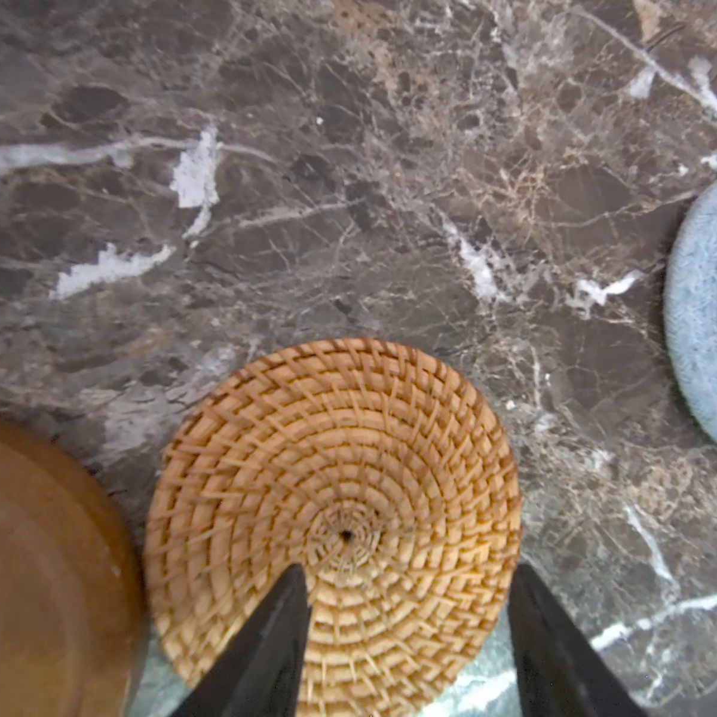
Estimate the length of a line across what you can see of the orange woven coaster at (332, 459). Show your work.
True span ≈ 10.5 cm
Edge pixels: (147, 527), (520, 527)
Span in pixels = 520 - 147 = 373 px
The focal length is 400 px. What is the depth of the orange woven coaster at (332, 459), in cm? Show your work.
Depth = focal length * true span / span in pixels = 400 * 10.5 / 373 = 11.3 cm
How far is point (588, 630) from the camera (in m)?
0.139
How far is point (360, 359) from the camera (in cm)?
11.5
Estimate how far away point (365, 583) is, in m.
0.115
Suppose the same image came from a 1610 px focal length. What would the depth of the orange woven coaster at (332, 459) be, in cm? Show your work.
Depth = focal length * true span / span in pixels = 1610 * 10.5 / 373 = 45.3 cm
